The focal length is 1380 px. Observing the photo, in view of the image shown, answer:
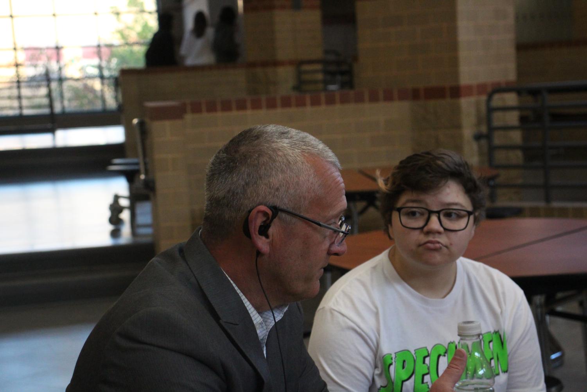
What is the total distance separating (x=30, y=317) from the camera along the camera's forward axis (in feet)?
30.8

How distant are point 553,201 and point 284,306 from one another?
9.57m

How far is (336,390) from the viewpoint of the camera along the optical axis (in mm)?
3596

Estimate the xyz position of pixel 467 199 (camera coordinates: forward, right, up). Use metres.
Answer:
(4.02, 0.51, -0.01)

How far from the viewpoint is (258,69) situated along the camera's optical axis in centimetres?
1903

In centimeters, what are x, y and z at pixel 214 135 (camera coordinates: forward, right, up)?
(1041, -60, 46)

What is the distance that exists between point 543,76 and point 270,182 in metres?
18.6

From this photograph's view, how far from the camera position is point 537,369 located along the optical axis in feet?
12.8

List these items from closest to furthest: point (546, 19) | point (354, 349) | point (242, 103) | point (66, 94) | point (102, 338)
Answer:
point (102, 338) → point (354, 349) → point (242, 103) → point (546, 19) → point (66, 94)

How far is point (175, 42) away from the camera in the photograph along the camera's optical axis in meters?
28.1

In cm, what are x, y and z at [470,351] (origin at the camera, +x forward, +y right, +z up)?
(297, 38, -33)

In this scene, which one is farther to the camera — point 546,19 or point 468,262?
point 546,19

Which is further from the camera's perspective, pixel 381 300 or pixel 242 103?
pixel 242 103

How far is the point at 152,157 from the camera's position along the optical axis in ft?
32.7

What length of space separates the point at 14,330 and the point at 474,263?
5.38 meters

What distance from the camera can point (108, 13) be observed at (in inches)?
1219

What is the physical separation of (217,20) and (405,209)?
19.1 metres

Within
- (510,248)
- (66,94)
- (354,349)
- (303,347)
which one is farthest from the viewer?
(66,94)

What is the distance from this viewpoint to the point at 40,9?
30.7 m

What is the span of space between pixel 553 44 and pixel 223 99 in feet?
35.2

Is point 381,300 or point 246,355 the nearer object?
point 246,355

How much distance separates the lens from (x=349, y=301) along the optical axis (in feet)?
12.3

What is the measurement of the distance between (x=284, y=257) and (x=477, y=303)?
5.11 feet
